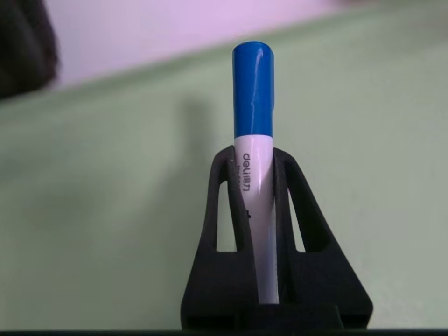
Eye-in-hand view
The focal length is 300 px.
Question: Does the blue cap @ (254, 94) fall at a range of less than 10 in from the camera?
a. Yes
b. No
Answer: a

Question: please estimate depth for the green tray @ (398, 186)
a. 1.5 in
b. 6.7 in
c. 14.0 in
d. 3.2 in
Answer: b

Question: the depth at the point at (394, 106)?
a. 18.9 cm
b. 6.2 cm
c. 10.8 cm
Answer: a

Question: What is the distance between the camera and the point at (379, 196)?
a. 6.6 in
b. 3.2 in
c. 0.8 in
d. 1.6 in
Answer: a

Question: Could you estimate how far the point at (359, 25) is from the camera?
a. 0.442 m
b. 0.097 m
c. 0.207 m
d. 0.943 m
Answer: c

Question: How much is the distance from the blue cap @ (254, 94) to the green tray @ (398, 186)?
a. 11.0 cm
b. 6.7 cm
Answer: a

